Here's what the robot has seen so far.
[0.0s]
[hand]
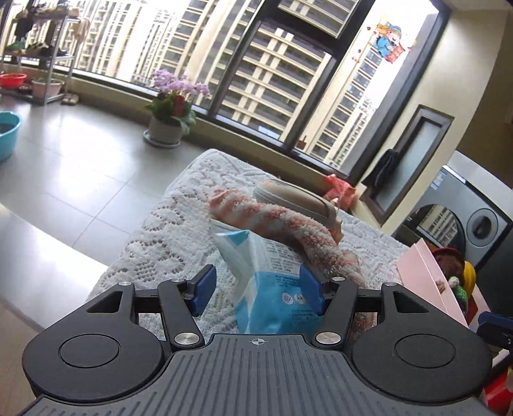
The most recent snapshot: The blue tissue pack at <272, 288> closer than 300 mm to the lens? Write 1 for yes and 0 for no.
1
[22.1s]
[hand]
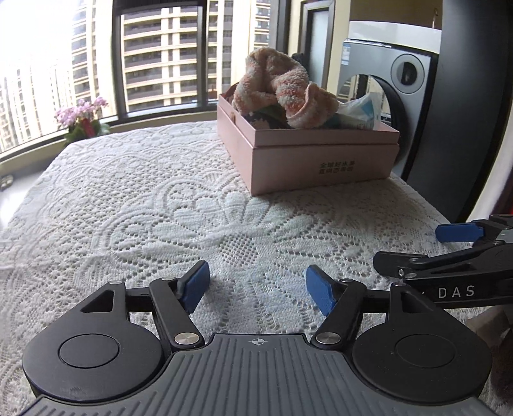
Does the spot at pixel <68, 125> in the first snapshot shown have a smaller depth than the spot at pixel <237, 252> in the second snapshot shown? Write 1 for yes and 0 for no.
0
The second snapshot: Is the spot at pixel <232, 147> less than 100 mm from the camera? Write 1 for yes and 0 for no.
0
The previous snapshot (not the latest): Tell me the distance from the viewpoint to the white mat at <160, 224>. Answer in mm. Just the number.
195
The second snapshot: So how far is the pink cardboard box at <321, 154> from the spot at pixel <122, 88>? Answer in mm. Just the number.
1885
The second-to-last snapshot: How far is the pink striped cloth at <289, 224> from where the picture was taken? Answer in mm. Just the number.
191
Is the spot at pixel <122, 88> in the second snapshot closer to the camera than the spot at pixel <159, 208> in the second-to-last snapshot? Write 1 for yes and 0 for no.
0
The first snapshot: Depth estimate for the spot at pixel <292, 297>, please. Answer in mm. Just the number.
134
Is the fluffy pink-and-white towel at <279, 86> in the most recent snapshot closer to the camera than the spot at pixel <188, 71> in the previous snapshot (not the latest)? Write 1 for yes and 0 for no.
1
